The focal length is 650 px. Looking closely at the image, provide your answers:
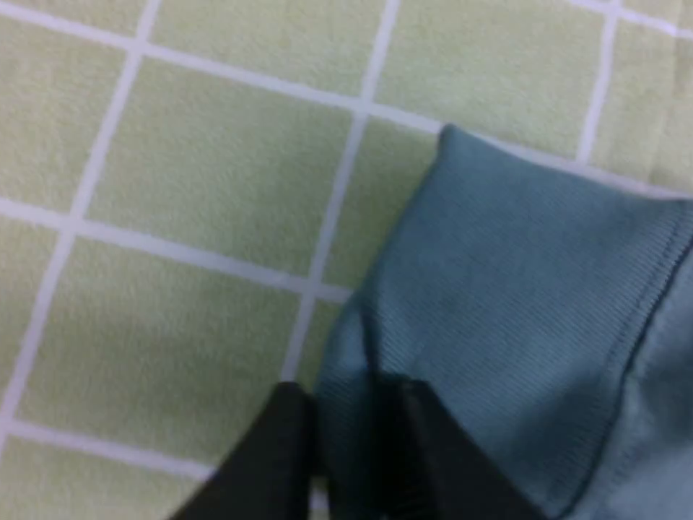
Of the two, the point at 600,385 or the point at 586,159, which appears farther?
the point at 586,159

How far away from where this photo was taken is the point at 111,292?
123mm

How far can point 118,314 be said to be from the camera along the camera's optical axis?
122mm

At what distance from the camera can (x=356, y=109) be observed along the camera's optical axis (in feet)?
0.444

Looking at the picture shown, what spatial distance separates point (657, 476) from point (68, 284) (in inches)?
4.42

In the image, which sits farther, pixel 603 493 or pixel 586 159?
pixel 586 159

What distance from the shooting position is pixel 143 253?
0.410 feet

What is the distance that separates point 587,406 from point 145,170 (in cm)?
9.4

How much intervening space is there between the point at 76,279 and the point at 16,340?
0.049 ft

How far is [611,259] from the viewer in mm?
123

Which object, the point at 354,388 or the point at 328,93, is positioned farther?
the point at 328,93

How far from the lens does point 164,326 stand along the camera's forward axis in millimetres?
123

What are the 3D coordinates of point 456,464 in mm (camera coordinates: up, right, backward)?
(-27, 15, -86)

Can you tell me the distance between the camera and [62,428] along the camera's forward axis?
0.118 meters

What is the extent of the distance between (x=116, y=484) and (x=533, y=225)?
9.0 centimetres

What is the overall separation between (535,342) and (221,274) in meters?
0.060

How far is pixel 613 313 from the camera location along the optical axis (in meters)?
0.121

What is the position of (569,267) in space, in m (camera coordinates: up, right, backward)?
(-0.001, 0.042, -0.122)

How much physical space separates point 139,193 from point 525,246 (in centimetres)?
7.5

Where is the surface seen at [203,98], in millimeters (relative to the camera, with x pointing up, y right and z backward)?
(33, -29, -132)

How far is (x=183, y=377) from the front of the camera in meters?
0.122
